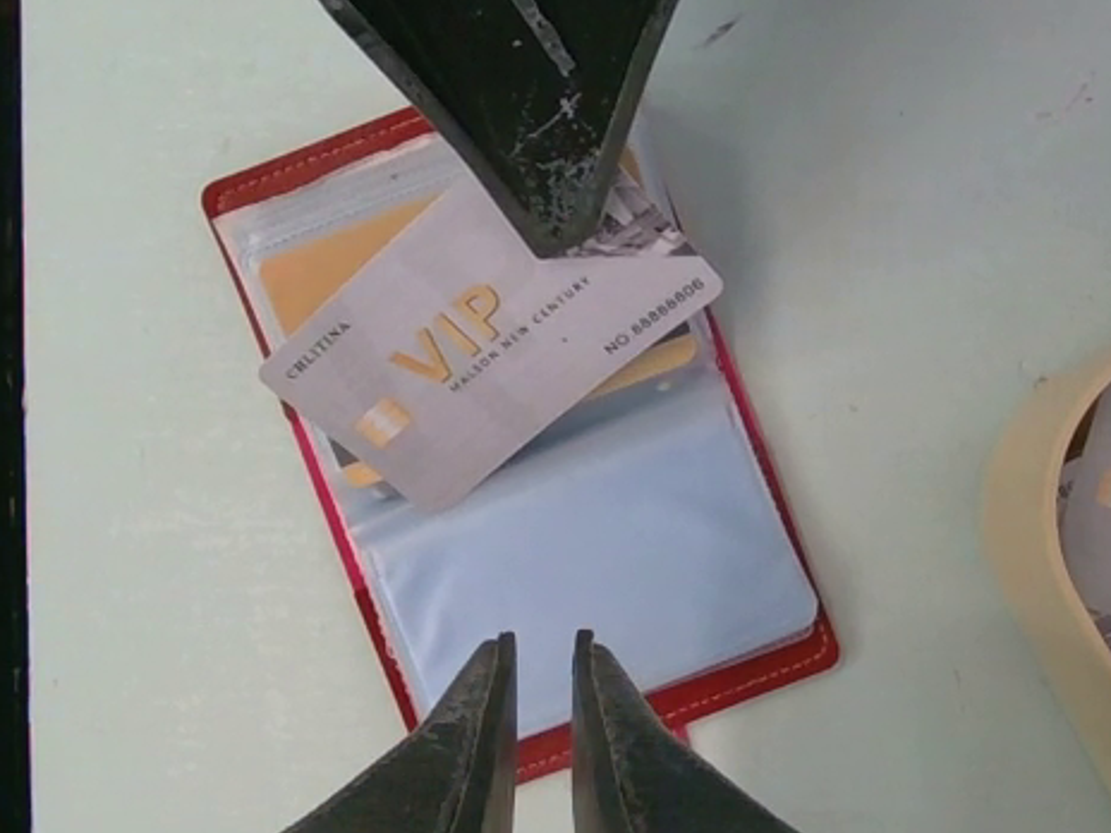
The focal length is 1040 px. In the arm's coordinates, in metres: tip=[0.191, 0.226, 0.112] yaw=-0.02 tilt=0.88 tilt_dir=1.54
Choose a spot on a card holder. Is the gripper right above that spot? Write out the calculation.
Card holder: at (623, 534)
Going straight down, the gripper lands at: (536, 613)
Offset right in the image ≈ 0.021 m
Offset up in the image ≈ 0.018 m
Image right, in the arm's axes = (cos(yaw), sin(yaw)) = (cos(-0.02), sin(-0.02)) = (1.000, -0.020)
Image up, in the arm's axes = (-sin(yaw), cos(yaw)) = (0.020, 1.000)
Move = offset right · image right + offset up · image up = 0.021 · (1.000, -0.020) + 0.018 · (0.020, 1.000) = (0.021, 0.018) m
Goal = tip + move = (0.191, 0.226) + (0.021, 0.018) = (0.212, 0.244) m
Distance to move = √(0.021² + 0.018²) = 0.028 m
Lined up (within 0.02 m)? 0.028 ≥ 0.02, so no
